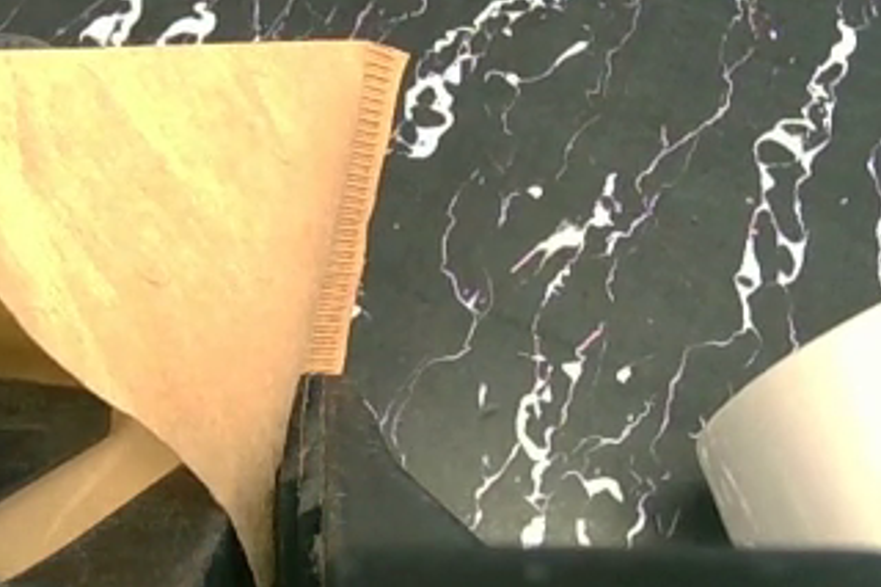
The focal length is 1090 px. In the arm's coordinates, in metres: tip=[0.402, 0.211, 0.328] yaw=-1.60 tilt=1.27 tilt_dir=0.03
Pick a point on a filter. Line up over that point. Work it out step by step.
Filter: pixel (100, 210)
Where the gripper would land: (290, 394)
Offset right in the picture ≈ -0.010 m
Offset up in the picture ≈ 0.008 m
Picture right, in the arm's axes = (cos(yaw), sin(yaw)) = (cos(-1.60), sin(-1.60)) = (-0.029, -1.000)
Picture up, in the arm's axes = (-sin(yaw), cos(yaw)) = (1.000, -0.029)
Move = offset right * picture right + offset up * picture up = -0.010 * (-0.029, -1.000) + 0.008 * (1.000, -0.029) = (0.008, 0.010) m
Goal = tip + move = (0.402, 0.211) + (0.008, 0.010) = (0.410, 0.221) m
Length of the move = sqrt(0.008^2 + 0.010^2) = 0.013 m
Lined up before moving (within 0.02 m)? 0.013 < 0.02, so yes
